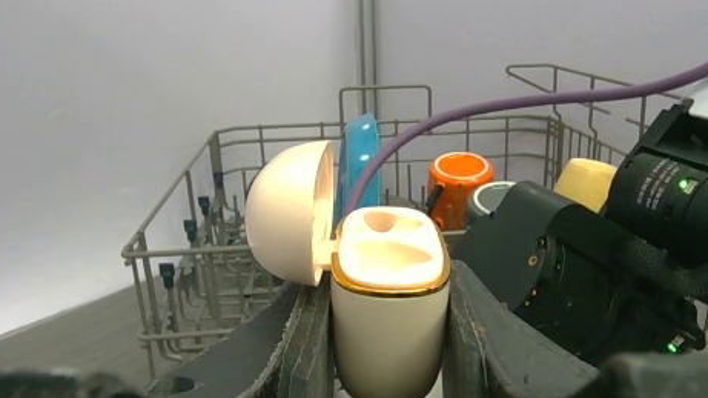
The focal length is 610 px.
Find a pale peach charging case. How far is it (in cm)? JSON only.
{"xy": [386, 257], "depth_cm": 11.0}
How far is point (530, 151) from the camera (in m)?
0.905
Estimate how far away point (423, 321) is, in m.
0.106
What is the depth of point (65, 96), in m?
0.669
